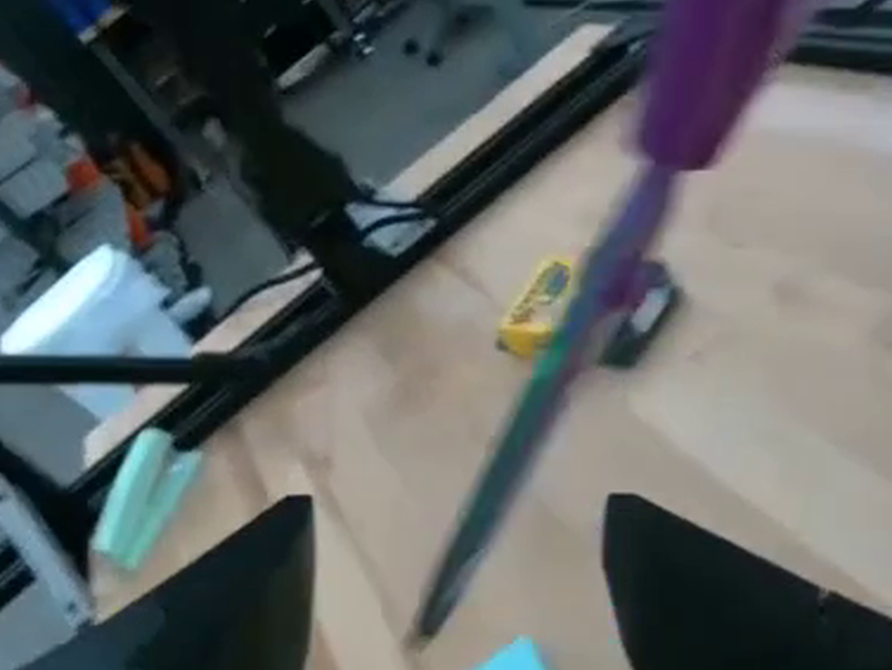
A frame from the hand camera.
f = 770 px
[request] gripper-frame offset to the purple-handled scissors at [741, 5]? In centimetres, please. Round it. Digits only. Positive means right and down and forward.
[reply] [4, -7, 2]
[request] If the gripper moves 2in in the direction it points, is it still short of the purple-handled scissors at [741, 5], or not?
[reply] No.
